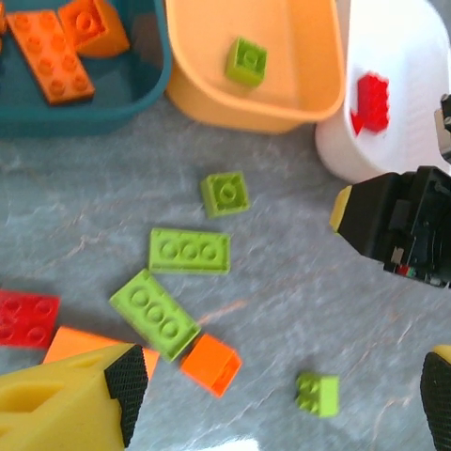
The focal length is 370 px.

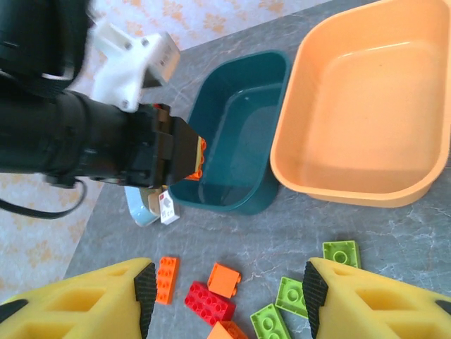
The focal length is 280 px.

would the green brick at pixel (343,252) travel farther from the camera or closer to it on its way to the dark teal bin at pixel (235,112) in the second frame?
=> Farther.
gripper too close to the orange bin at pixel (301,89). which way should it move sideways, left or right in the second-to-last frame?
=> Left.
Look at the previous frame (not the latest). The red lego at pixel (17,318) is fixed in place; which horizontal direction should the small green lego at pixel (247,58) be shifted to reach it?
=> Left.
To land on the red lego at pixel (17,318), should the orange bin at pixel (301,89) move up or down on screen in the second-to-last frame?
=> Down.
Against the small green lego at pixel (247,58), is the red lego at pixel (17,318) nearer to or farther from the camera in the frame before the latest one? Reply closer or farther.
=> Closer.
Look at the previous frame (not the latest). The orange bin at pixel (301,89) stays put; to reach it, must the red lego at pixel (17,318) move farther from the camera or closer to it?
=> Farther.
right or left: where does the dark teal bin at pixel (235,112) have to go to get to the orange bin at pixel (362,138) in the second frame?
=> Right.
